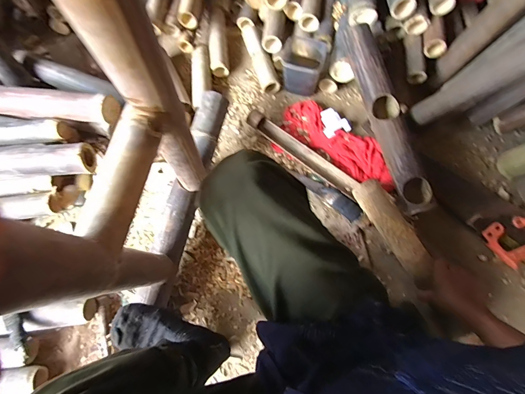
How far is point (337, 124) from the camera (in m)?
0.882
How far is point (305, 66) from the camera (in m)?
0.848
